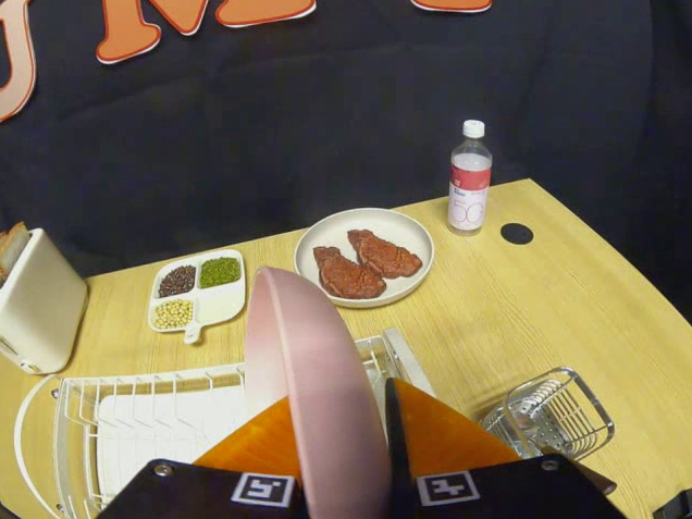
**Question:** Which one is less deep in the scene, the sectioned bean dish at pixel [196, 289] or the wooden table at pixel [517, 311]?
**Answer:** wooden table

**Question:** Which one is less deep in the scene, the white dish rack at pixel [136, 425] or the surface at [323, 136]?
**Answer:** white dish rack at pixel [136, 425]

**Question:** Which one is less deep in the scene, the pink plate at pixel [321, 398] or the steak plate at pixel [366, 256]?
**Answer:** pink plate

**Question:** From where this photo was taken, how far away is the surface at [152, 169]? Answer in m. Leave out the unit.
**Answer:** 0.515

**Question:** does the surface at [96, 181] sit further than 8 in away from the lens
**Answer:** yep

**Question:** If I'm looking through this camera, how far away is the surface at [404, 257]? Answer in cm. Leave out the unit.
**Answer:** 48.0

